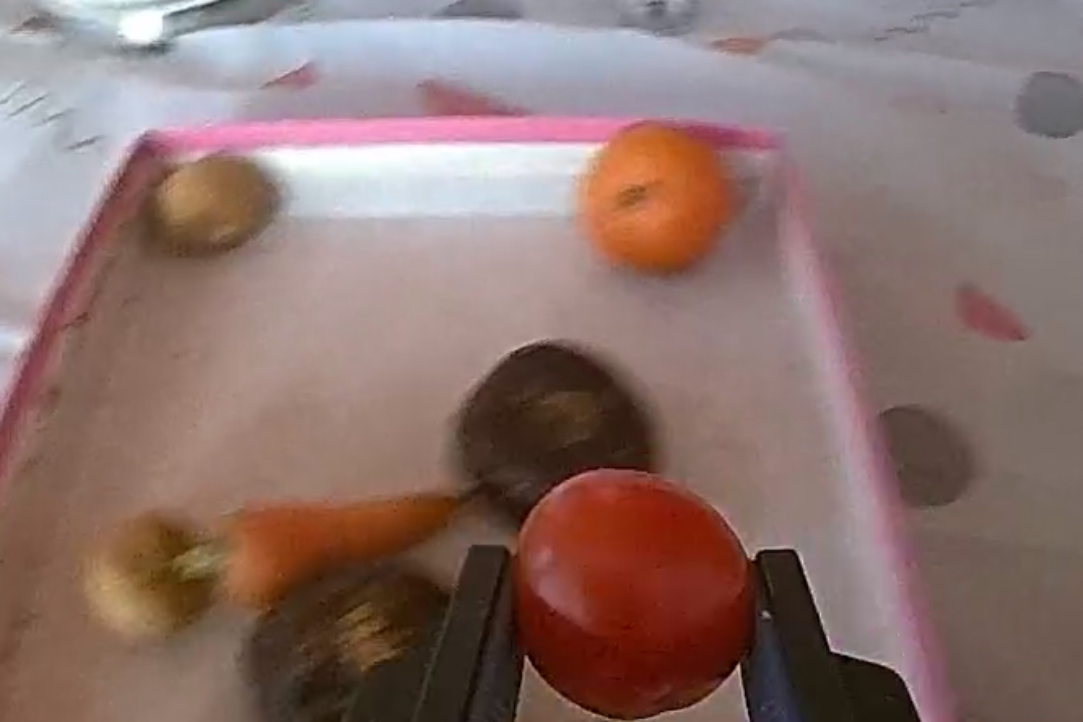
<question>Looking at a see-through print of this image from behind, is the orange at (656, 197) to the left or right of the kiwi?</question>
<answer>Left.</answer>
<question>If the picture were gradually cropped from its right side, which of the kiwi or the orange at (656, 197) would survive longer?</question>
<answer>The kiwi.</answer>
